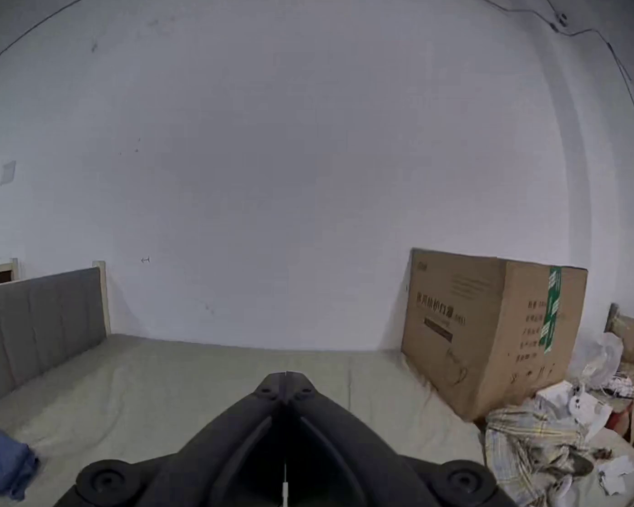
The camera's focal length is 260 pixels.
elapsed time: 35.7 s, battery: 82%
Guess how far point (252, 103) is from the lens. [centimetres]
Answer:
Estimated at 104.7 centimeters.
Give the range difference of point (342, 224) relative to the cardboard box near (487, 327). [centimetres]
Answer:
About 49.2 centimeters further away.
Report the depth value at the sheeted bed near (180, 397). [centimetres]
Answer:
Approximately 64.3 centimeters.
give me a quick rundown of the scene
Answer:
A bed with a pale sheet sits against a plain white wall, with a grey padded headboard on the left. A big cardboard box stands on the right, next to a jumble of plaid cloth and other clutter. The black gripper pokes in from the bottom.
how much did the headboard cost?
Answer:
Can't tell from a photo.
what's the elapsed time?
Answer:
Elapsed time is 35.7 s.
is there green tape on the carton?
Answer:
Yes, a green strip runs down one side of it.
